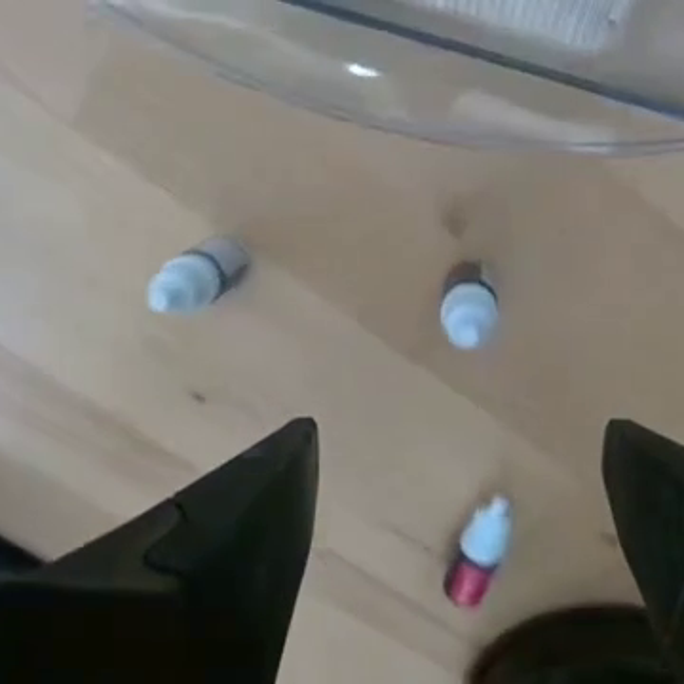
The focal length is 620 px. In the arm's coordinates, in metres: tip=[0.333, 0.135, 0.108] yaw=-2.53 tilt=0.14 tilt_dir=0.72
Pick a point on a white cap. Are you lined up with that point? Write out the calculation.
White cap: at (470, 303)
Going straight down, the gripper lands at: (487, 310)
Offset right in the picture ≈ -0.005 m
Offset up in the picture ≈ 0.003 m
Picture right, in the arm's axes = (cos(yaw), sin(yaw)) = (cos(-2.53), sin(-2.53)) = (-0.819, -0.574)
Picture up, in the arm's axes = (-sin(yaw), cos(yaw)) = (0.574, -0.819)
Move = offset right × picture right + offset up × picture up = -0.005 × (-0.819, -0.574) + 0.003 × (0.574, -0.819) = (0.006, 0.000) m
Target = tip + move = (0.333, 0.135) + (0.006, 0.000) = (0.339, 0.135) m
Length of the move = √(0.006² + 0.000²) = 0.006 m
Lined up (within 0.02 m)? 0.006 < 0.02, so yes
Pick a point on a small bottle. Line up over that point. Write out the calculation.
Small bottle: at (200, 274)
Going straight down, the gripper lands at: (487, 310)
Offset right in the picture ≈ -0.088 m
Offset up in the picture ≈ 0.007 m
Picture right, in the arm's axes = (cos(yaw), sin(yaw)) = (cos(-2.53), sin(-2.53)) = (-0.819, -0.574)
Picture up, in the arm's axes = (-sin(yaw), cos(yaw)) = (0.574, -0.819)
Move = offset right × picture right + offset up × picture up = -0.088 × (-0.819, -0.574) + 0.007 × (0.574, -0.819) = (0.076, 0.045) m
Target = tip + move = (0.333, 0.135) + (0.076, 0.045) = (0.409, 0.180) m
Length of the move = √(0.076² + 0.045²) = 0.088 m
Lined up before moving (within 0.02 m)? 0.088 ≥ 0.02, so no
